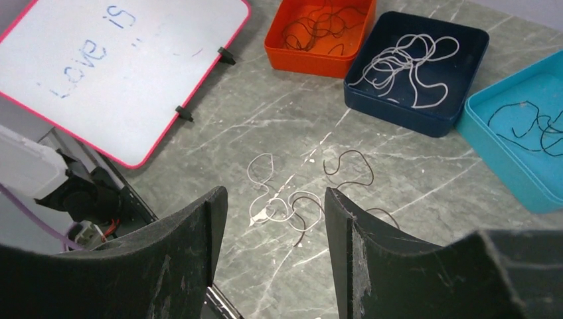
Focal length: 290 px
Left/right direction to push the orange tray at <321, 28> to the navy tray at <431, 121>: right.
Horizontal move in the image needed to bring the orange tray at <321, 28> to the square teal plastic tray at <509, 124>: right.
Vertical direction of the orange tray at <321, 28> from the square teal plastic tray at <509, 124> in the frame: up
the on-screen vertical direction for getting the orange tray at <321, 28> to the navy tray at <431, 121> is down
